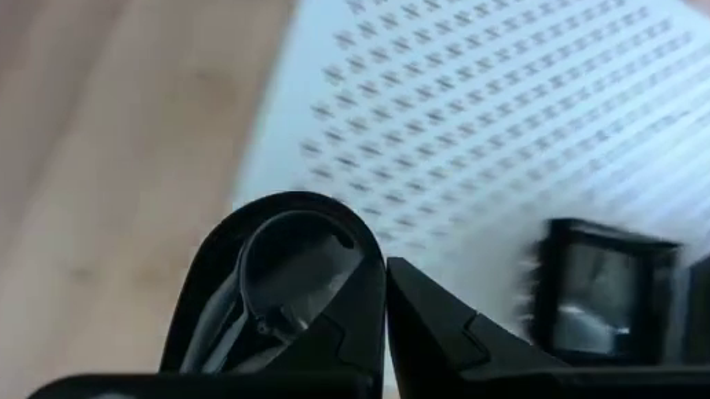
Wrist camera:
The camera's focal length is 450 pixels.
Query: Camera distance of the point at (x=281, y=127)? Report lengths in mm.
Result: 177 mm.
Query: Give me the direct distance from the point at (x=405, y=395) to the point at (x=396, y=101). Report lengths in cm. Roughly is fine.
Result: 13 cm
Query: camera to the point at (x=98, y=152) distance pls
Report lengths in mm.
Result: Its depth is about 296 mm.
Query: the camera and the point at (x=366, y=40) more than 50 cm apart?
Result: no
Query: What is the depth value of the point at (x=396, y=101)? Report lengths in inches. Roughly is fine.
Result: Its depth is about 8 in.
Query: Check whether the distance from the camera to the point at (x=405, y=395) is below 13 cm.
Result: yes
